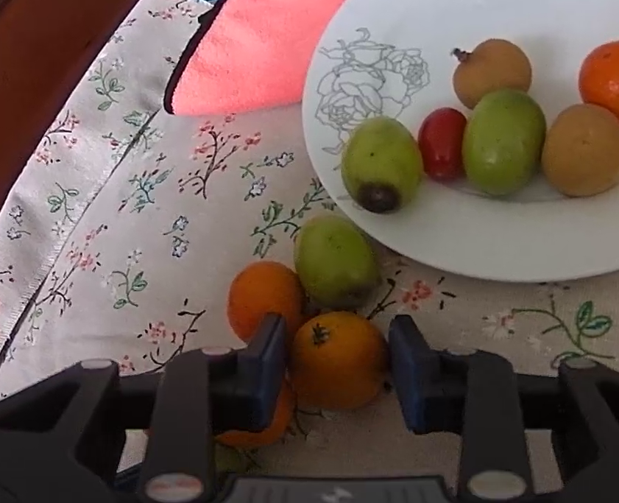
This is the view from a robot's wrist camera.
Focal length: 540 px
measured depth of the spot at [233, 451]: 0.18 metres
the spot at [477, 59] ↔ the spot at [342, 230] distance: 0.08 metres
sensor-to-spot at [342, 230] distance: 0.18 metres
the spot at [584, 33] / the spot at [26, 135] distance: 0.35 metres
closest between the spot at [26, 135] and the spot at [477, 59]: the spot at [477, 59]
